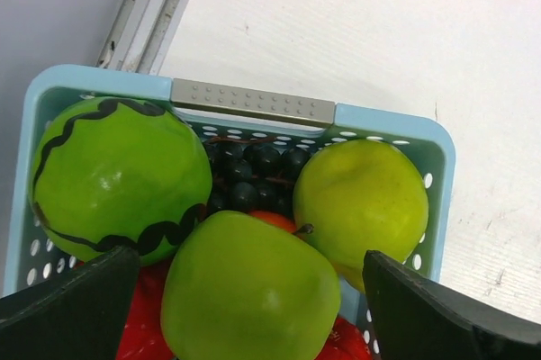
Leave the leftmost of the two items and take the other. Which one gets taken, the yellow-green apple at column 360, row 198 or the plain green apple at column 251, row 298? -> the yellow-green apple
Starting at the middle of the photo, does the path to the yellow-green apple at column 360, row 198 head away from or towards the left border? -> away from
